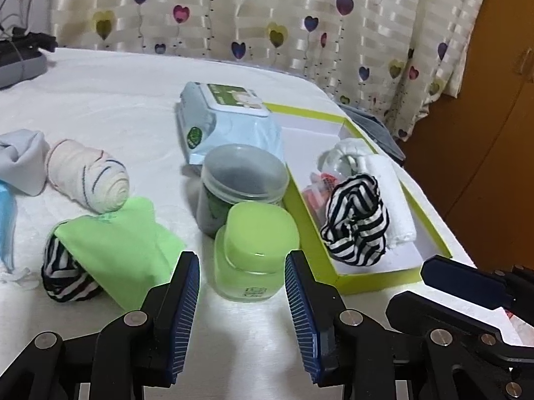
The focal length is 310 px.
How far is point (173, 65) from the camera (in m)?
0.545
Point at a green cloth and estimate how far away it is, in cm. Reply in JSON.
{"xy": [122, 240], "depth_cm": 19.0}
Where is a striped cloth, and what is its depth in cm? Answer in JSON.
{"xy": [67, 275], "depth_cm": 16.6}
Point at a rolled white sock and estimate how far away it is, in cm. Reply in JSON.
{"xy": [92, 176], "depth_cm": 21.9}
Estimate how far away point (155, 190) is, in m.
0.281
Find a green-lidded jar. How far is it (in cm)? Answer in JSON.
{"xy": [256, 250], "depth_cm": 17.9}
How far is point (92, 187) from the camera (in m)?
0.218
